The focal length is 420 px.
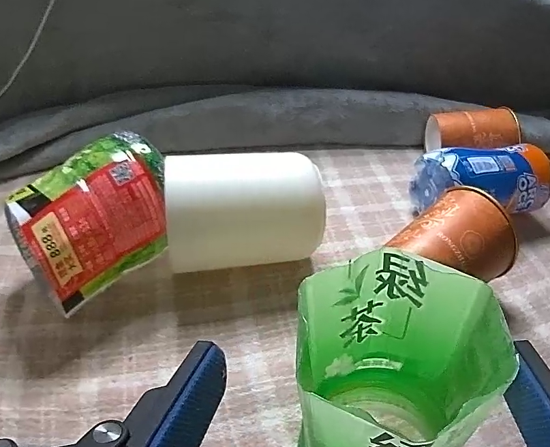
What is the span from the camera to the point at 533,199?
307mm

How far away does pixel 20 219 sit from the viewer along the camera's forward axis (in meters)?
0.190

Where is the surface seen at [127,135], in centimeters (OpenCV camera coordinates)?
(-9.1, -5.2, 23.9)

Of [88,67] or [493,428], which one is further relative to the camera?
[88,67]

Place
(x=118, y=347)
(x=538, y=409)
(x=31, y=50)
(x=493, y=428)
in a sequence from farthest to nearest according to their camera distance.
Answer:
(x=31, y=50), (x=118, y=347), (x=493, y=428), (x=538, y=409)

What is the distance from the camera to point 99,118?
13.89 inches

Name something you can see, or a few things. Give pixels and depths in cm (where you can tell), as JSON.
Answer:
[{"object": "white cup", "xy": [242, 210], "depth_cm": 23.6}, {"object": "blue-orange cup", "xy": [488, 183]}, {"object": "red-green cup", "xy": [93, 224], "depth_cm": 20.9}, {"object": "grey cushion", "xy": [236, 54], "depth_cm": 37.2}, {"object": "green cut-bottle cup", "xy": [392, 394]}]

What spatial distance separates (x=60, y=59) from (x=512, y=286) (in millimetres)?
433

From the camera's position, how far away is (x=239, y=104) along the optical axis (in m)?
0.369

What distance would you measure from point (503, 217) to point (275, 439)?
186mm

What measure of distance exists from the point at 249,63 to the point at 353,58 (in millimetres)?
104

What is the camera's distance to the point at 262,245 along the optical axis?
0.812 feet

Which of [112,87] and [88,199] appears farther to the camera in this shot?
[112,87]

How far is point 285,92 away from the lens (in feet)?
1.262

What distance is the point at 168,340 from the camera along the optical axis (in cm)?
23.0

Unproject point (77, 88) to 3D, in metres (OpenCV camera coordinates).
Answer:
(-0.195, -0.126, 0.359)

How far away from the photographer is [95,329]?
0.231 meters

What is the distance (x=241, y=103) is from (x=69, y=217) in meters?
0.212
